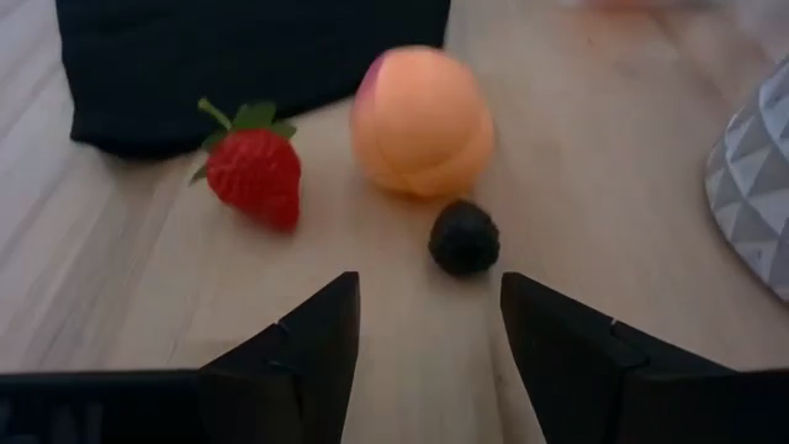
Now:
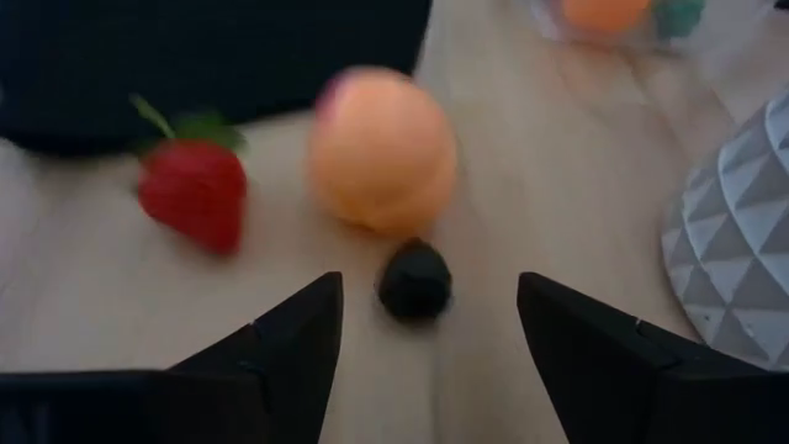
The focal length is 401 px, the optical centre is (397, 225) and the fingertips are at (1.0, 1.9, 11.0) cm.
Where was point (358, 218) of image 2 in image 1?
[405, 187]
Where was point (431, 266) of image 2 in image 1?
[476, 225]
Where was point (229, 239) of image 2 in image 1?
[291, 217]
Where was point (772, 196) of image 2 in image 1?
out of view
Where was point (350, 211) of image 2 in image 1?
[397, 181]
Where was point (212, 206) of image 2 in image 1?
[271, 188]
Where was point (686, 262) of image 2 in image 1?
[731, 201]
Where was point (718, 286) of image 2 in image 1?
[768, 219]
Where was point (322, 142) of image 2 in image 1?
[365, 120]
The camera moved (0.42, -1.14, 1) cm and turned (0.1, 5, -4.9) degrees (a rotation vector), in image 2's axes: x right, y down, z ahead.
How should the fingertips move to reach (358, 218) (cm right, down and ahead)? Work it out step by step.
In image 1: (405, 187)
Lens distortion: small
With the camera's turn undone = (405, 187) rotated by (-0.1, -5, 4.9) degrees = (373, 187)
Disparity in y = 187 − 218 = -31 px
Pixels from centre = 187 − 225 = -38 px
Depth = (focal length × move down − pixels from centre × move ahead) ÷ disparity = (401 × (-1.14) − (-38) × 1) ÷ (-31) = (-457.14 − (-38)) ÷ (-31) = -419.14 ÷ (-31) = 13.5 cm
Right of the camera = (x − centre x) × depth ÷ focal length = (358 − 397) × 13.5 ÷ 401 = -1.3 cm
Down from the camera = (y − centre y) × depth ÷ focal length = (218 − 225) × 13.5 ÷ 401 = -0.2 cm
From the fingertips = (right, down, depth) − fingertips = (-1.3, -0.2, 13.5) − (1.0, 1.9, 11.0) = (-2.3, -2.1, 2.5) cm
Is that point where the fingertips would close? no
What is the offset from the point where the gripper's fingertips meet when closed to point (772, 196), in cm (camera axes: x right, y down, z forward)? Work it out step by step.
In image 1: out of view, so can't triangulate
Depth ≈ 10.9 cm
Right of the camera ≈ 10.4 cm
Down from the camera ≈ -0.8 cm
From the fingertips = (right, down, depth) − fingertips = (10.4, -0.8, 10.9) − (1.0, 1.9, 11.0) = (9.4, -2.7, -0.1) cm
Is that point where the fingertips would close? no
